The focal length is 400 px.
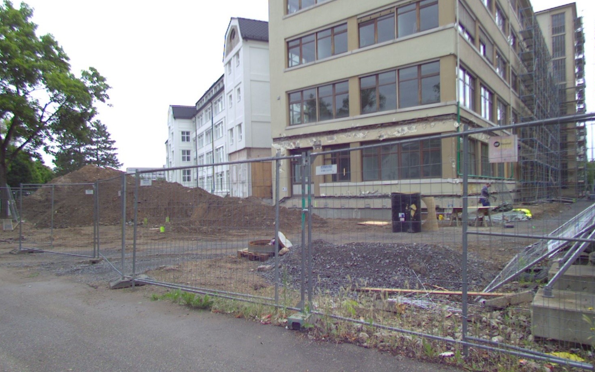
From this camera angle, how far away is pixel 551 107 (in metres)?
56.4

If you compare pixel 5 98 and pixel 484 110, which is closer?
pixel 5 98

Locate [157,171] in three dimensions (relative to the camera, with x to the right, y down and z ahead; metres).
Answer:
(-2.28, -0.23, 6.40)

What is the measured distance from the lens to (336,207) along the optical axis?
2739 centimetres

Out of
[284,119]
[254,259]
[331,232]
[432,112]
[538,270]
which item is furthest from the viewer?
[284,119]

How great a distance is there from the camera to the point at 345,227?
18.2m

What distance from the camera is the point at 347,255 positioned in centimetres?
747

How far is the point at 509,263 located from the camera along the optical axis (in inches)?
325

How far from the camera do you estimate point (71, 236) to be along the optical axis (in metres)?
16.2

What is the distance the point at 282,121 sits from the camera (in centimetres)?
3000

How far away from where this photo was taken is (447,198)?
2324cm

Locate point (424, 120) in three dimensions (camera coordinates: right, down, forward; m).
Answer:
(7.40, -3.71, 24.14)

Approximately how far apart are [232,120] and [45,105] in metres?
26.2

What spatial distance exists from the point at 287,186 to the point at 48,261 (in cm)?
2057

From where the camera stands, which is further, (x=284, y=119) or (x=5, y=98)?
(x=284, y=119)

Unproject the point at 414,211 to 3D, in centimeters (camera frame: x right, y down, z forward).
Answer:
(434, 94, 1527)

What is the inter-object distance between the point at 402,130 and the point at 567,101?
5384 centimetres

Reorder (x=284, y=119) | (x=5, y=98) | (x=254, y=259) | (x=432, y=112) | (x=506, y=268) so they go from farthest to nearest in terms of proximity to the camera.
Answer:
(x=284, y=119) → (x=432, y=112) → (x=5, y=98) → (x=254, y=259) → (x=506, y=268)

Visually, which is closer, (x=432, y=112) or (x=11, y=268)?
(x=11, y=268)

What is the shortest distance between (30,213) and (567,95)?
237ft

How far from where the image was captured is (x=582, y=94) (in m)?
62.7

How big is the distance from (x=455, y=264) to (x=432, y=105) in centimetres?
1837

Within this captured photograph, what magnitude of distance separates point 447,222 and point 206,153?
58.7 m
